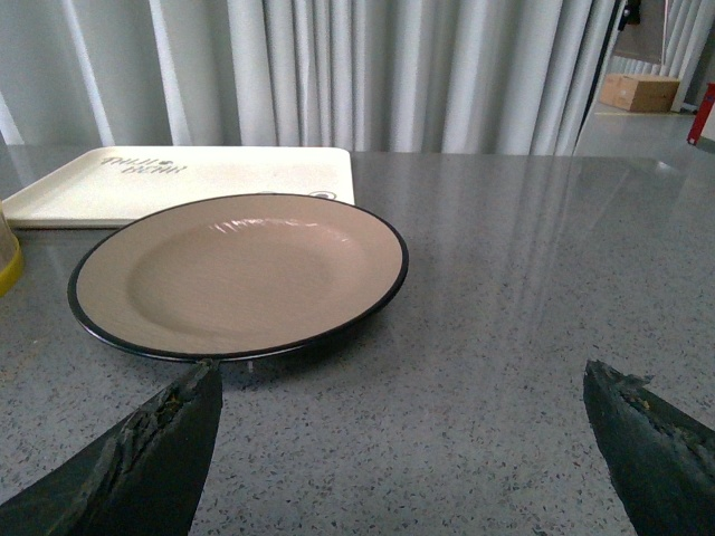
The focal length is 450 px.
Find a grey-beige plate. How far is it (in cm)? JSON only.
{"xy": [236, 274], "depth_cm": 34.4}
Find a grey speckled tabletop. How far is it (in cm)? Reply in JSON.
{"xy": [503, 336], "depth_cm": 31.4}
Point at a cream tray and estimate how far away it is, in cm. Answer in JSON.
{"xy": [169, 180], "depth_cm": 58.3}
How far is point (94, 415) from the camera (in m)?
0.246
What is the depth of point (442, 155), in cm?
71.2
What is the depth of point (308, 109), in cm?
69.0
